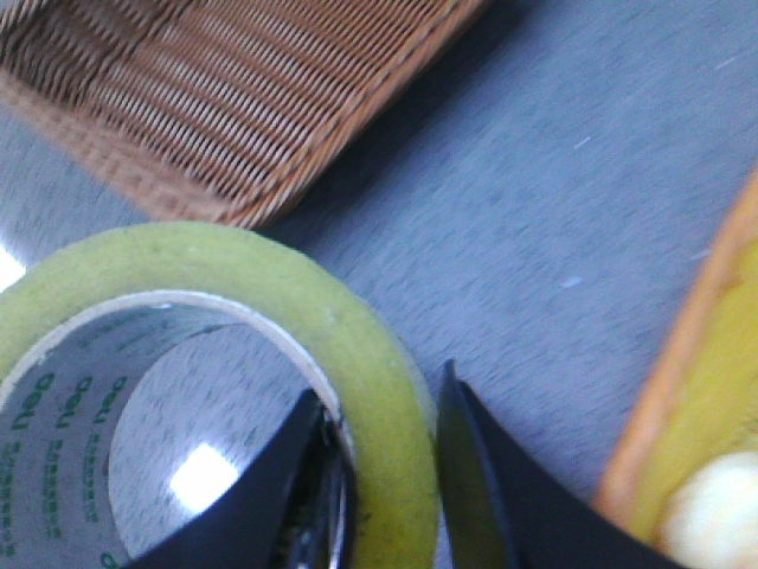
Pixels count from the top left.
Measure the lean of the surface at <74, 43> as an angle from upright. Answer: 21°
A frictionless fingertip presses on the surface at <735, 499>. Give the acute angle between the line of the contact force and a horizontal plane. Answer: 69°
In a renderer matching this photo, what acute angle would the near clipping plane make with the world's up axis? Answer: 63°
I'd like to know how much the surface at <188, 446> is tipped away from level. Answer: 0°
